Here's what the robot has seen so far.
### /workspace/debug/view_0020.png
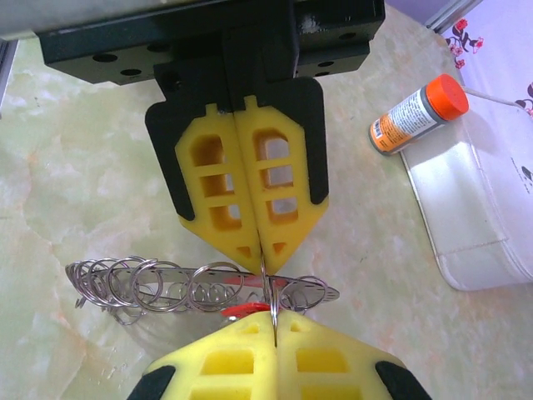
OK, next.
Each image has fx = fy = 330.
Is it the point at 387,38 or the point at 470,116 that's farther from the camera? the point at 387,38
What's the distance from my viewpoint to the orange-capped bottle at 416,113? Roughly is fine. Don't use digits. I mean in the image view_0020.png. three hundred seventy-six millimetres
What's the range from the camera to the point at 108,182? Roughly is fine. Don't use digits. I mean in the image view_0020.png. two hundred forty-eight millimetres
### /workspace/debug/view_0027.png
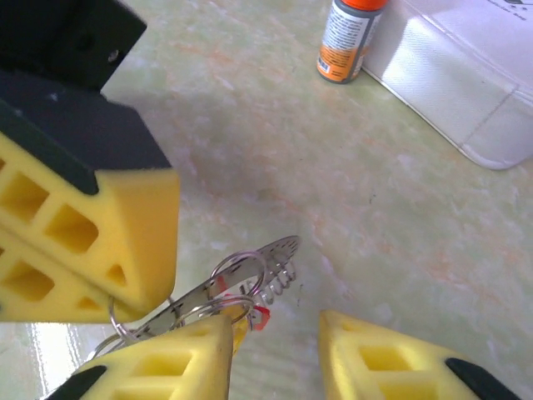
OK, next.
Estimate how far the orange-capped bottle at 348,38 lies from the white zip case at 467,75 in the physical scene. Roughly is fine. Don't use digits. one hundred twenty-one millimetres
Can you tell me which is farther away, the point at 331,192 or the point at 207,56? the point at 207,56
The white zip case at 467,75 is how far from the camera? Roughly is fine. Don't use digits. three hundred six millimetres
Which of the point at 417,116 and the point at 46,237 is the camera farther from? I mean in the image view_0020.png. the point at 417,116
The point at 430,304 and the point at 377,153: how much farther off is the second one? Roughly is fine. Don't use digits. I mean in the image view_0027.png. seventy-five millimetres
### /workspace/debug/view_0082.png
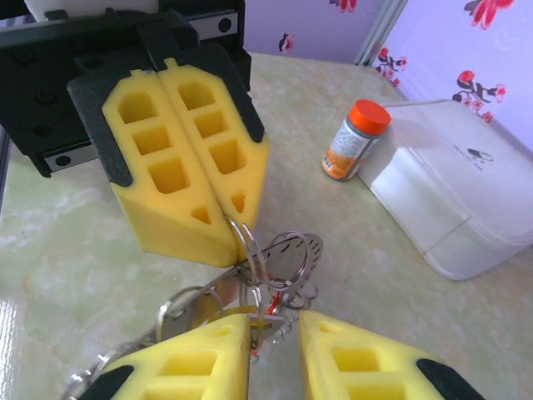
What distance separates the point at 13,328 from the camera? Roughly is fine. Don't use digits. two hundred fifty millimetres
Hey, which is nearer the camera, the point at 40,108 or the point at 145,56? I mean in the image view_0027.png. the point at 40,108
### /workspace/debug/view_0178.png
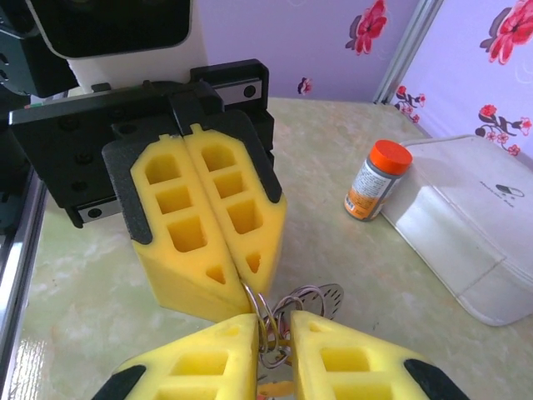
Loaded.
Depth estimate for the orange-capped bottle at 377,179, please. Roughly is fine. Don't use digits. four hundred eighteen millimetres
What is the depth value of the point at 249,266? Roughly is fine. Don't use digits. one hundred millimetres
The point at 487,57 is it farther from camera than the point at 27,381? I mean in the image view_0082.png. yes
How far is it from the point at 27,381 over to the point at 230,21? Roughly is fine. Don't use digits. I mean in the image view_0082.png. two hundred seventy-seven millimetres
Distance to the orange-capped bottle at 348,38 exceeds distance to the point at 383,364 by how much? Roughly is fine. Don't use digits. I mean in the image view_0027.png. two hundred sixty-six millimetres
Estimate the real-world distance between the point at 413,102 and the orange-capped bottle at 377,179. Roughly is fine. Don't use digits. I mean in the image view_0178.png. four hundred eighty-one millimetres
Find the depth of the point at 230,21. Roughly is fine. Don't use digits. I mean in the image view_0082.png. one hundred thirty-six millimetres
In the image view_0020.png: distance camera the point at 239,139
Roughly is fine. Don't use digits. ninety-six millimetres
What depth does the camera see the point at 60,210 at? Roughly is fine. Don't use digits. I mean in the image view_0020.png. two hundred twenty-five millimetres
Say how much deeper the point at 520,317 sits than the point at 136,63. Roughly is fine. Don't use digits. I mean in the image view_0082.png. three hundred four millimetres
